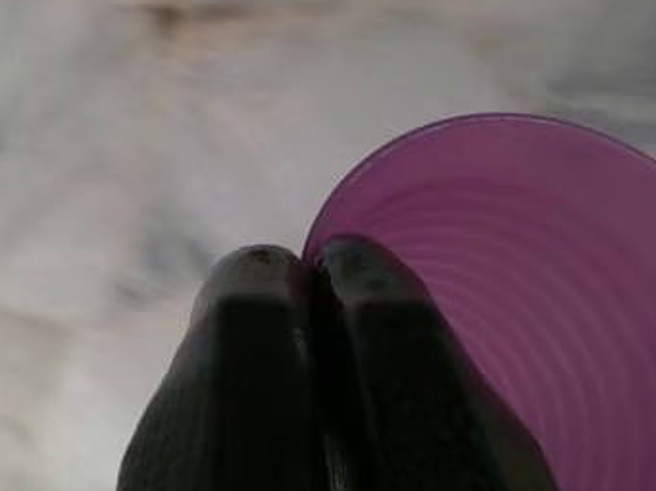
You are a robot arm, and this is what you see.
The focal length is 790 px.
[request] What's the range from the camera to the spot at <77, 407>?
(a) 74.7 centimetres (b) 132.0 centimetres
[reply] (a) 74.7 centimetres
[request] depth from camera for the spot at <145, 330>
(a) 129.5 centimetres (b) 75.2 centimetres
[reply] (b) 75.2 centimetres
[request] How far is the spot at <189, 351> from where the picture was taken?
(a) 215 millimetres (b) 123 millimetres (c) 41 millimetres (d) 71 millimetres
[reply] (d) 71 millimetres
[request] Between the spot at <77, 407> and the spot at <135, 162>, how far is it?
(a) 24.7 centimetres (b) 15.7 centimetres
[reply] (a) 24.7 centimetres
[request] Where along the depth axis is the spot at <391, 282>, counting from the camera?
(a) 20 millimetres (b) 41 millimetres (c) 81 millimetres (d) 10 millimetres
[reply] (c) 81 millimetres
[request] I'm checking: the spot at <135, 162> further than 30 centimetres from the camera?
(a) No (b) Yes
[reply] (b) Yes
